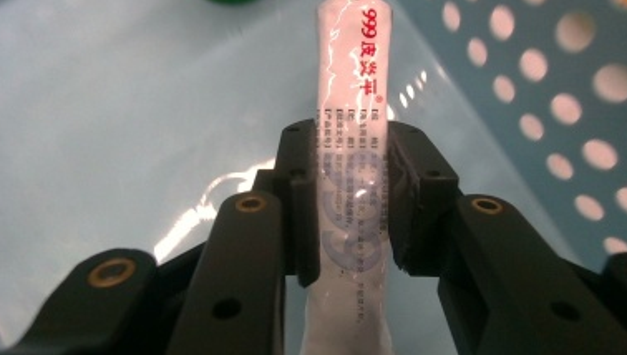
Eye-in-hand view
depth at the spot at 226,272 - 0.060 m
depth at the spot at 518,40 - 0.099 m
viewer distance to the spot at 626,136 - 0.084 m
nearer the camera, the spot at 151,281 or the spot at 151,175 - the spot at 151,281
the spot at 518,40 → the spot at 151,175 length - 0.129 m
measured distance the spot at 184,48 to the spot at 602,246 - 0.162 m
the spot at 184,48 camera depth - 0.144 m
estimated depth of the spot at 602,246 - 0.109 m
